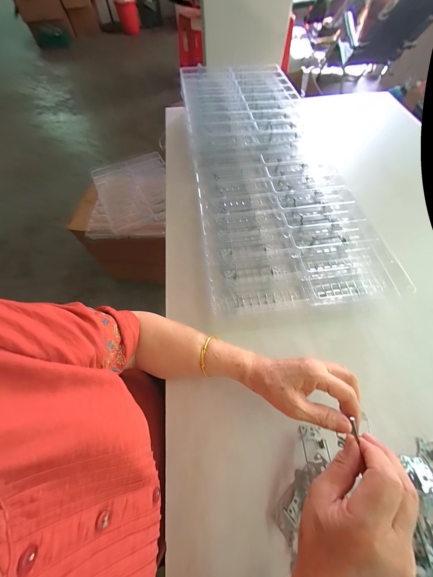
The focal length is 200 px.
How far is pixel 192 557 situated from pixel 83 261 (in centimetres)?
170.9

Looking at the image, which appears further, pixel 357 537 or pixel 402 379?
pixel 402 379

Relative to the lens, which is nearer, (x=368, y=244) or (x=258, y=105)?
(x=368, y=244)

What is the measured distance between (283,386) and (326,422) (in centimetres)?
5.8

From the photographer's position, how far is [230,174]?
50.2 cm

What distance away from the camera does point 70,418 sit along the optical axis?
0.596 feet

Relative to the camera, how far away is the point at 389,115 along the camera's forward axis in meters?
0.790

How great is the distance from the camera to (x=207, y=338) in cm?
32.9

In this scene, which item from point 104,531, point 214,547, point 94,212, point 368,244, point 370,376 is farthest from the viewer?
point 94,212

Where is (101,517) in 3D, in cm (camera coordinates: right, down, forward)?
(-10.5, 20.8, 18.4)

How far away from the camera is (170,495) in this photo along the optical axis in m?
0.299

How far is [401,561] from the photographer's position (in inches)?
5.98

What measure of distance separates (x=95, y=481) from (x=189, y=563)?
216mm

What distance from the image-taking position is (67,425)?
0.178 m

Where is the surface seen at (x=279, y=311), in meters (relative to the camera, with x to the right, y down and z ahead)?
(0.120, 0.044, 0.384)

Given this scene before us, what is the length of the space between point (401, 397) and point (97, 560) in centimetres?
44.8

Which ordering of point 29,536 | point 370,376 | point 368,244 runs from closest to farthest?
point 29,536
point 370,376
point 368,244

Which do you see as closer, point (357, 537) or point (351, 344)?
point (357, 537)

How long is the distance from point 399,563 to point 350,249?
0.397m

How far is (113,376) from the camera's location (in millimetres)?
237

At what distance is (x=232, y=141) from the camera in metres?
0.509

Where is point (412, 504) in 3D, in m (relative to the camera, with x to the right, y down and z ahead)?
(0.166, 0.183, 0.171)

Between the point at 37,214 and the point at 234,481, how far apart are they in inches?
79.95
